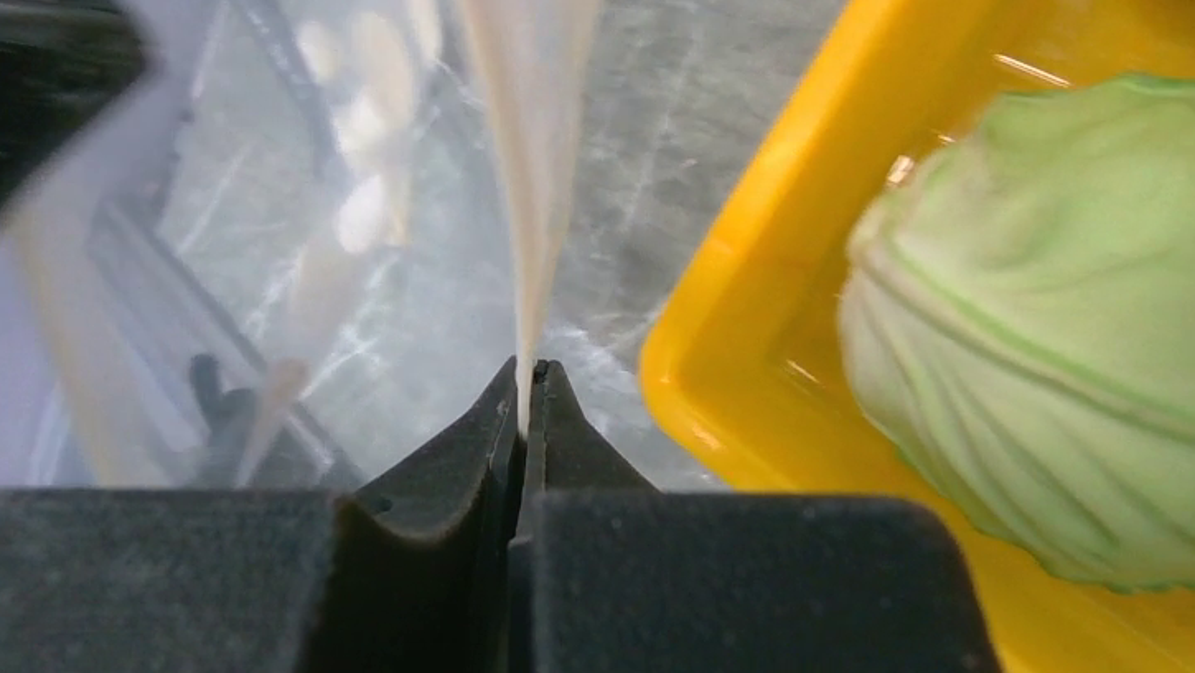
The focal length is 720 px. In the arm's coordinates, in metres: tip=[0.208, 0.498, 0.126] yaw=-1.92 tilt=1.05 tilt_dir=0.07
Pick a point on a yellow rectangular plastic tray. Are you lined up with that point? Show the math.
Yellow rectangular plastic tray: at (998, 5)
Where the gripper would land if it went straight down: (647, 361)
Error right in the picture: about 0.078 m
Error up in the picture: about 0.092 m
Picture right, in the arm's axes = (cos(yaw), sin(yaw)) = (cos(-1.92), sin(-1.92)) = (-0.342, -0.940)
Picture up, in the arm's axes = (-sin(yaw), cos(yaw)) = (0.940, -0.342)
Move = error right * picture right + error up * picture up = 0.078 * (-0.342, -0.940) + 0.092 * (0.940, -0.342) = (0.060, -0.105) m
New position = tip + move = (0.208, 0.498) + (0.060, -0.105) = (0.268, 0.393) m
Distance to move = sqrt(0.060^2 + (-0.105)^2) = 0.121 m
Lined up (within 0.02 m)? 0.121 >= 0.02, so no
